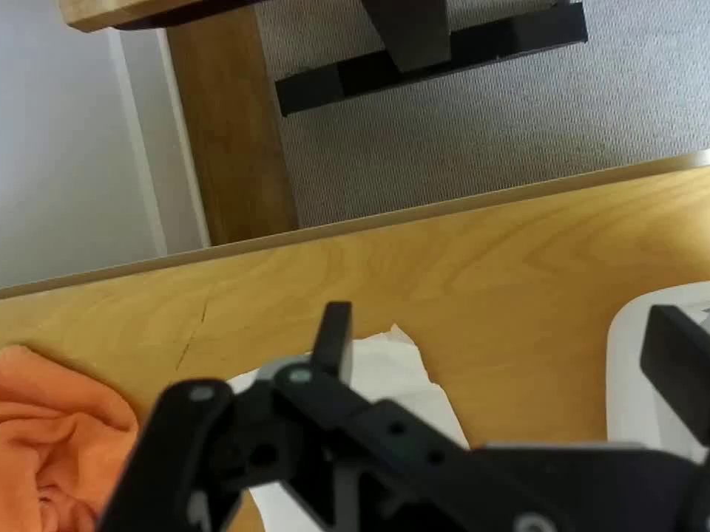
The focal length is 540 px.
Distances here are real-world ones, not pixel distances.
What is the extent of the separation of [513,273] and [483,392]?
0.347 feet

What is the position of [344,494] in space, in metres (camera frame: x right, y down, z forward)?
(-0.002, 0.041, 0.097)

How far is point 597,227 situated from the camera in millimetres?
420

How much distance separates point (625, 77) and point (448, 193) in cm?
42.4

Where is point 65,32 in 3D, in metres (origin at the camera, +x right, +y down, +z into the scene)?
(-0.503, -0.408, 0.992)

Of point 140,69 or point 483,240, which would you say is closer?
point 483,240

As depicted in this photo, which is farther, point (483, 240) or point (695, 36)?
point (695, 36)

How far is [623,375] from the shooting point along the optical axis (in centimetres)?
38.3

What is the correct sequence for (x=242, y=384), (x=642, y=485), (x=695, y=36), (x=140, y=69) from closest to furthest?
(x=642, y=485) → (x=242, y=384) → (x=695, y=36) → (x=140, y=69)

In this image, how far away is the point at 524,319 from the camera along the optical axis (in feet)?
1.443

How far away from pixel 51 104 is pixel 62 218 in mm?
191

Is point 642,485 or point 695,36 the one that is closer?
point 642,485

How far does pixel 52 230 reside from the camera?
2.924 feet

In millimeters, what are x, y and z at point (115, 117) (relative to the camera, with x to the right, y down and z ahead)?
(-457, -287, 1083)

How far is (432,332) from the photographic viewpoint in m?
0.457

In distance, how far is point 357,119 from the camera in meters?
1.198

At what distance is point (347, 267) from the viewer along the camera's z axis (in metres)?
0.466

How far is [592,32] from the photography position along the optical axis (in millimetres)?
1071

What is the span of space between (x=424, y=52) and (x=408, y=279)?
1.882 ft

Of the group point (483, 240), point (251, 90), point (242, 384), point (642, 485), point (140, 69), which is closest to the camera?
point (642, 485)

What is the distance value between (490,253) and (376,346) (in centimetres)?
12.4

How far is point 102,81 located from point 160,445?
112.8 cm

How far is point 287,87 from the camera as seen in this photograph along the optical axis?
3.755 ft
